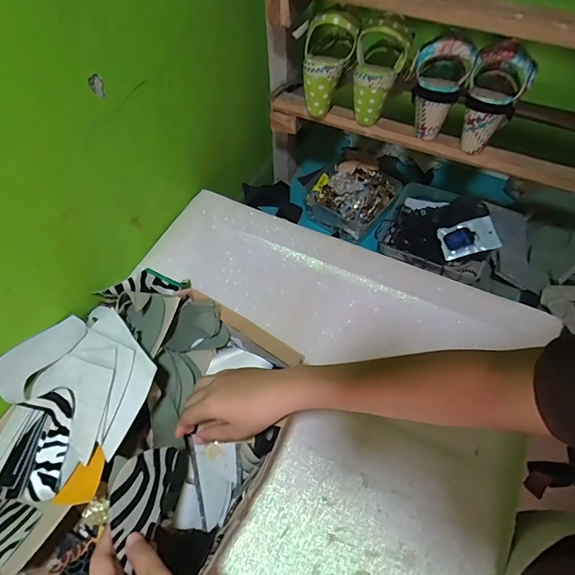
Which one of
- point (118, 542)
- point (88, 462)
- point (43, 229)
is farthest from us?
point (43, 229)

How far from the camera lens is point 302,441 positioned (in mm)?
533

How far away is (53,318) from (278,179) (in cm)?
57.8

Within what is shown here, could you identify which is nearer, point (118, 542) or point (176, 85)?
point (118, 542)

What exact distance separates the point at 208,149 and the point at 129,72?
234 millimetres

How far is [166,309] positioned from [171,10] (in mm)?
401

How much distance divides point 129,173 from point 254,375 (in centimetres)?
34.5

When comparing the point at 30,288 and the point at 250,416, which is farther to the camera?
the point at 30,288

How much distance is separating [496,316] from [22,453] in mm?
631

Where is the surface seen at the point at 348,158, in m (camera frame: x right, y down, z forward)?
(0.128, -0.272, 0.894)

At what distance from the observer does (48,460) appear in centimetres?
46.1

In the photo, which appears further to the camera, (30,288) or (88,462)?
(30,288)

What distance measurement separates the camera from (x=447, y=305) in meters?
0.622

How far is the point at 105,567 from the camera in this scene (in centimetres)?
32.2

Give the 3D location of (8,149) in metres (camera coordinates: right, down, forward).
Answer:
(-0.276, -0.137, 0.419)

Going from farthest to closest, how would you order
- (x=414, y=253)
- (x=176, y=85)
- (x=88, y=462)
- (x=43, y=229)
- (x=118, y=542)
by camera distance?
(x=414, y=253) > (x=176, y=85) > (x=43, y=229) > (x=88, y=462) > (x=118, y=542)

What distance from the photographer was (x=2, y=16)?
0.380 metres

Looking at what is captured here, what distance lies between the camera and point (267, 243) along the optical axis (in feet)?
2.263

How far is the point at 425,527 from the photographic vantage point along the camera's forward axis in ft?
1.584

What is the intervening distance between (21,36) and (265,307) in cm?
42.0

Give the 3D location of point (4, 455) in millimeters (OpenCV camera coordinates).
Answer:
(-322, 191, 482)

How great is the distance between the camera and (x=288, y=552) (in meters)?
0.470

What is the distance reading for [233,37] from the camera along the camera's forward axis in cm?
70.3
